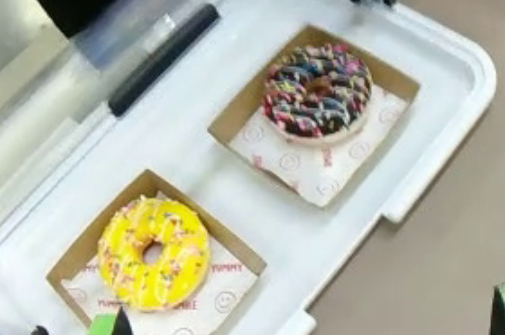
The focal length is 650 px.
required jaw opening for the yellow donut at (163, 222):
9.2 centimeters
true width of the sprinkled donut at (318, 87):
9.0 centimeters
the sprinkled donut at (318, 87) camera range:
55.6 centimeters
